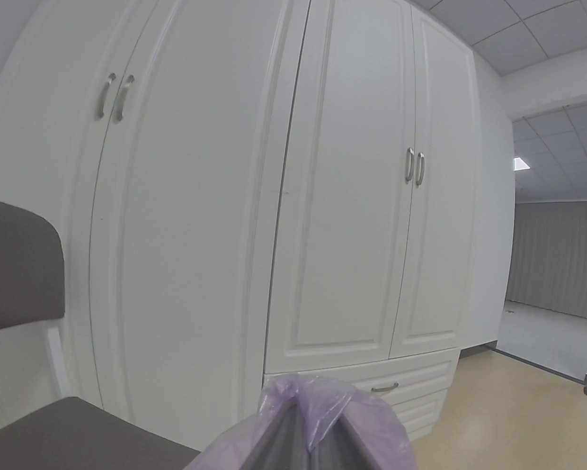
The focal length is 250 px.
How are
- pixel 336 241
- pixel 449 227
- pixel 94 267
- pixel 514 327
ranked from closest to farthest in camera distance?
pixel 94 267 < pixel 336 241 < pixel 449 227 < pixel 514 327

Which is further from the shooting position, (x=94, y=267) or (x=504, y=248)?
(x=504, y=248)

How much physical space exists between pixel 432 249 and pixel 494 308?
6.007ft

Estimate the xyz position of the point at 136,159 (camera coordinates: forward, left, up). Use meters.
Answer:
(0.463, 0.327, 0.164)

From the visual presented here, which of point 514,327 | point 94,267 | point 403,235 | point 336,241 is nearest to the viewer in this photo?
point 94,267

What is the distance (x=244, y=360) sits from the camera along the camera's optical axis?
0.526m

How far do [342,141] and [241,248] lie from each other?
1.216ft

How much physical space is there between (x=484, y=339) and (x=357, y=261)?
2091mm

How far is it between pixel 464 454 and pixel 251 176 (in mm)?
1279

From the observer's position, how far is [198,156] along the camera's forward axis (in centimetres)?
50.6

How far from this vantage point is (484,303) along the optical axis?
1.684 m

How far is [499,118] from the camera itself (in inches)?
71.60

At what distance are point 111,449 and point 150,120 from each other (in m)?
0.607

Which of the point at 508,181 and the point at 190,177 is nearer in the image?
the point at 190,177

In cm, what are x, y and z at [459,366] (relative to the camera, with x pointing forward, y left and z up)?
(147.9, -130.2, -98.7)

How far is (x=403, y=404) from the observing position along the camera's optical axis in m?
0.692

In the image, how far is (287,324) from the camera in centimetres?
56.4

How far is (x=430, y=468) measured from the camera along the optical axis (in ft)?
1.871

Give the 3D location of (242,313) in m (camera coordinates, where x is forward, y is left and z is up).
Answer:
(0.529, 0.118, -0.174)

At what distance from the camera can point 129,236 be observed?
45.7cm

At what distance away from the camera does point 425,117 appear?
72.4cm

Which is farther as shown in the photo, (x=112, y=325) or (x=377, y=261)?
(x=377, y=261)

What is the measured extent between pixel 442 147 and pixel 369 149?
32.5 cm
